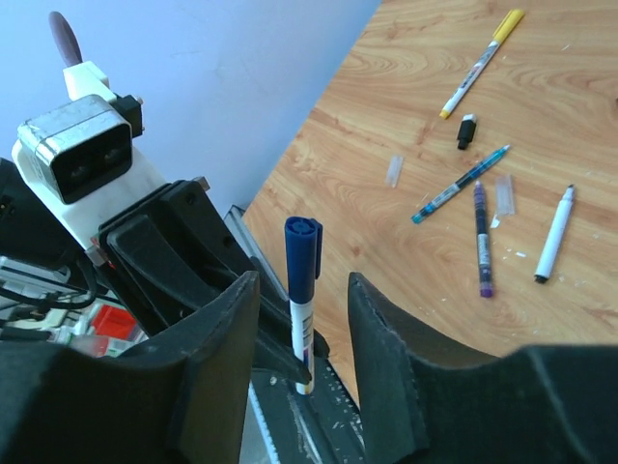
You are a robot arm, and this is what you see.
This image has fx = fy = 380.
Q: With x growing to the right, is centre_x minus the white pen at [552, 244]'s x greater than zero?
A: No
Q: Suppose a depth sensor read the white pen at [552, 244] as exactly as far away as the blue-capped pen at [303, 232], and the reading for the blue-capped pen at [303, 232] was accurate. Was the reading for the white pen at [552, 244] too high or too low?
A: Too low
Q: Sliding the blue-capped pen at [303, 232] away from the white pen at [552, 244]? Push it right or left, as the camera sees it?
A: Left
Q: Does reaching the white pen at [552, 244] with the camera take a longer move than reaching the blue-capped pen at [303, 232]?
A: Yes
